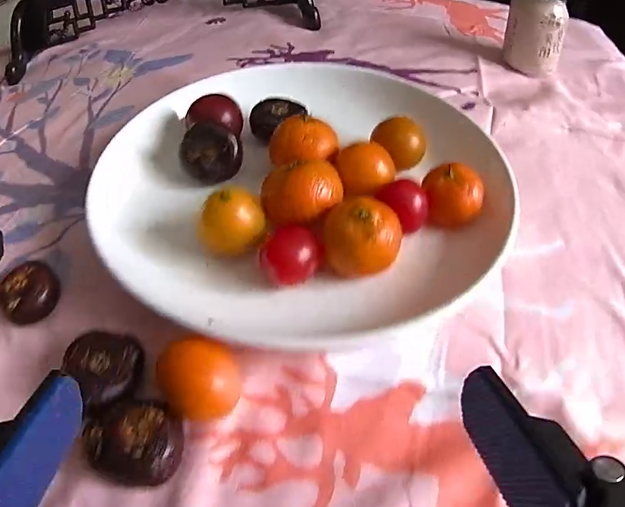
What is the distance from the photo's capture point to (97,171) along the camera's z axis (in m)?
0.26

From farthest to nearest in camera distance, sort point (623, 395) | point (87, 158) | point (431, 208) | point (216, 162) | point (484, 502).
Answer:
point (87, 158), point (216, 162), point (431, 208), point (623, 395), point (484, 502)

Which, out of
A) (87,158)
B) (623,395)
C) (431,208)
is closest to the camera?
(623,395)

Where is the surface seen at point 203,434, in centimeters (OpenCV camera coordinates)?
(-4.7, 8.1, 19.3)

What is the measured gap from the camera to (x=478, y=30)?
51.3 centimetres

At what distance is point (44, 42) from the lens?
19.54 inches

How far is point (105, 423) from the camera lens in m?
0.17

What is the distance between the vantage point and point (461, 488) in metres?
0.17

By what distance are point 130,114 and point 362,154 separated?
0.719ft

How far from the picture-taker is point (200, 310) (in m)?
0.22

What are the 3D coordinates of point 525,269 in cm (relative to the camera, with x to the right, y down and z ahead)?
(12.5, 1.0, 25.3)

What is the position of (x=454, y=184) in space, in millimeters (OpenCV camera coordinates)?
(80, -38, 254)

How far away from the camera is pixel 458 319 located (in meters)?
0.23

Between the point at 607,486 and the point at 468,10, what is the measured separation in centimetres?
65.8

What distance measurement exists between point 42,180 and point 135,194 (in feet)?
0.35

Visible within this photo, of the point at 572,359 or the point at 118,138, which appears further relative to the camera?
the point at 118,138

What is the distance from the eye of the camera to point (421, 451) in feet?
0.61

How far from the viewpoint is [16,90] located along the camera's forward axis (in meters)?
0.44

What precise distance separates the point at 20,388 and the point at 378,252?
0.645 ft

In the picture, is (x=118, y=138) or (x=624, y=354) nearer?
(x=624, y=354)

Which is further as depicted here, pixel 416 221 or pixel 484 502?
pixel 416 221

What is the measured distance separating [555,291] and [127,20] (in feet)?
1.96

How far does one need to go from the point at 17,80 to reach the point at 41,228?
1.032 ft
